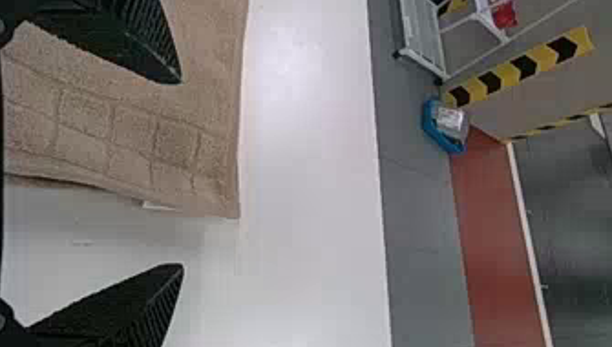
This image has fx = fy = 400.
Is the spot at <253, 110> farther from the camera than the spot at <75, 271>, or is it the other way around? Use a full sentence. Between the spot at <253, 110> and the spot at <75, 271>, the greater distance from the camera belongs to the spot at <253, 110>.
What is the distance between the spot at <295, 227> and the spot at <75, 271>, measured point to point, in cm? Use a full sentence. The 3D distance between the spot at <295, 227> and the spot at <75, 271> comes to 16.5 centimeters.
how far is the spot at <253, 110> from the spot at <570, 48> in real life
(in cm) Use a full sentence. The actual distance between the spot at <570, 48> and the spot at <253, 110> is close to 202.5 centimeters.
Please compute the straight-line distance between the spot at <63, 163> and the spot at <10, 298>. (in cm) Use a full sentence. The distance from the spot at <63, 163> to the spot at <10, 298> is 7.5 centimeters.
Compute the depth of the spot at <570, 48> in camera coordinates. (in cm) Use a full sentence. From the viewpoint of this photo, the spot at <570, 48> is 179.9 centimeters away.
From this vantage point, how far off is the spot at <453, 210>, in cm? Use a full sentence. Looking through the camera, the spot at <453, 210> is about 208.7 centimeters away.
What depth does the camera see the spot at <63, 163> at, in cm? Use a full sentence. The picture puts the spot at <63, 163> at a depth of 22.9 centimeters.
